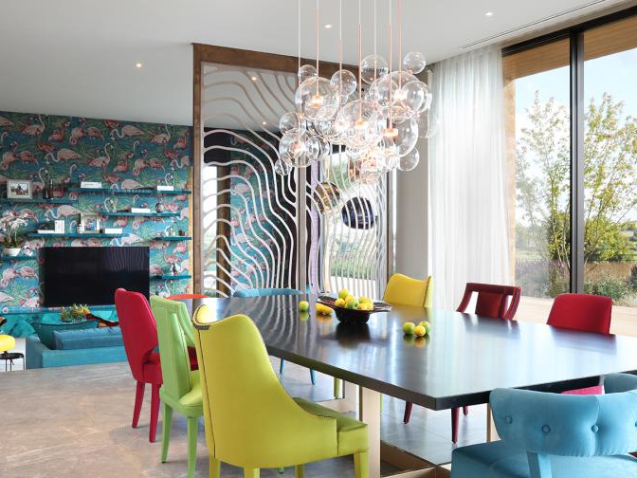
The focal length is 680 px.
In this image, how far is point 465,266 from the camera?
6.59m

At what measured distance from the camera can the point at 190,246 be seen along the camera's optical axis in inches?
433

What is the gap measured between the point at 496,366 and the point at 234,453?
36.9 inches

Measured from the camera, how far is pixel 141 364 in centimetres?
377

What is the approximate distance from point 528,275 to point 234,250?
602cm

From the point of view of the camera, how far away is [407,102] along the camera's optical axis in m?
3.51

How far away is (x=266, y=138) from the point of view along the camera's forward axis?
36.9 feet

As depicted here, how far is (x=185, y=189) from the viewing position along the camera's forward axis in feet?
35.9

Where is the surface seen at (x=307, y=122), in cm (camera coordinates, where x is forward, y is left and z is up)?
(429, 7, 74)

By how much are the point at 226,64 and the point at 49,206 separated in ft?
16.1

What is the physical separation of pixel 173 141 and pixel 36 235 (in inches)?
99.6

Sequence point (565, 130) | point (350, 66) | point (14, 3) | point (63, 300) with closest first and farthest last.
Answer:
1. point (14, 3)
2. point (565, 130)
3. point (350, 66)
4. point (63, 300)

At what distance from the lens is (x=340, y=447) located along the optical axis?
2.41 meters

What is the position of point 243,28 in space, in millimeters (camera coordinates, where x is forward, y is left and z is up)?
(5711, 634, 1768)

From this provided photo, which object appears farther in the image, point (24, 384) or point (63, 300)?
point (63, 300)

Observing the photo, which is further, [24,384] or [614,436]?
[24,384]

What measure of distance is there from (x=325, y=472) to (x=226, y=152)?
27.5 feet

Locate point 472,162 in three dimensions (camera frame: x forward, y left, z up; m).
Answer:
(6.51, -1.49, 0.74)

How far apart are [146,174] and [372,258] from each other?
4.75 meters

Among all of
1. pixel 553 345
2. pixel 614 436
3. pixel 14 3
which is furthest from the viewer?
pixel 14 3

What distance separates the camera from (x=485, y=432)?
13.4 feet

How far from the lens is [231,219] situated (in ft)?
36.2

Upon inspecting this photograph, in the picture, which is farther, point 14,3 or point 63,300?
point 63,300
